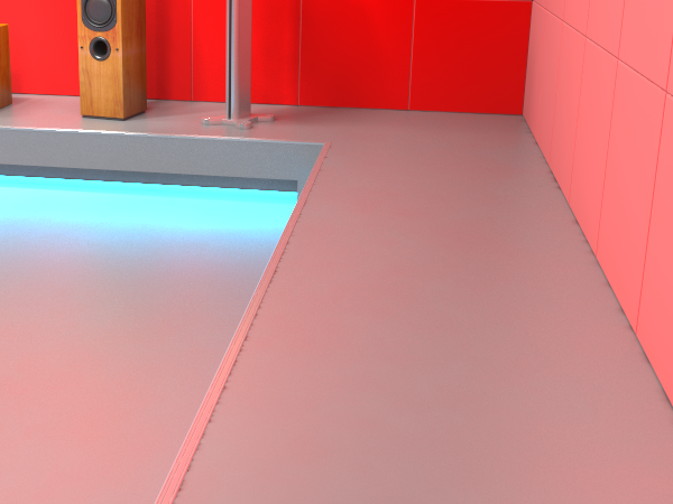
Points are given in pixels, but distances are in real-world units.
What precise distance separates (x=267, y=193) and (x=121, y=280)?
3.75 ft

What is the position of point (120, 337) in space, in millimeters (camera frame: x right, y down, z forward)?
(-565, 225, 2581)

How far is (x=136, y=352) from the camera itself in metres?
2.50

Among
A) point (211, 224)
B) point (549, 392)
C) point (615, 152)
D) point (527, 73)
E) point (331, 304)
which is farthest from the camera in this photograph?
point (527, 73)

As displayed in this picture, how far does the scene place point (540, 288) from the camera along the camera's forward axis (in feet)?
7.70

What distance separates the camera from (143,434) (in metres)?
2.11

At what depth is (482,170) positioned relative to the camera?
11.3 feet

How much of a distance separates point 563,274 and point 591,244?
0.79 feet

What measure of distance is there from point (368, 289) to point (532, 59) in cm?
224

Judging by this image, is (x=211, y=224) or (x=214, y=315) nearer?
(x=214, y=315)

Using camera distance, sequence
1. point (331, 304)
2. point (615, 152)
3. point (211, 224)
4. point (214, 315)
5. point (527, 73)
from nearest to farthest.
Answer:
point (331, 304), point (615, 152), point (214, 315), point (211, 224), point (527, 73)

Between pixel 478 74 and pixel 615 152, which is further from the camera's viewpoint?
pixel 478 74

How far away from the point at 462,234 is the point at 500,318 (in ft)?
1.96

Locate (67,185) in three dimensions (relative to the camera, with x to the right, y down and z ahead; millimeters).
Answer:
(-1107, -274, 4017)

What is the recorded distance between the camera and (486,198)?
3.09 metres

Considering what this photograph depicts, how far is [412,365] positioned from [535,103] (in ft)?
7.67

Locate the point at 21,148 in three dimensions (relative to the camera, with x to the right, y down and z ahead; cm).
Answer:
(-126, -41, 388)

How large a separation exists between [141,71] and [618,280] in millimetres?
2525

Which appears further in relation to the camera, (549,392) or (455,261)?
(455,261)

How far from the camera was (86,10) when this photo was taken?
3.96 metres

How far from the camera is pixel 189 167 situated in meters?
3.85

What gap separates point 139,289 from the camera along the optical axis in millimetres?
2920

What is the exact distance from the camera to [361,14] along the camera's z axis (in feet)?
14.4
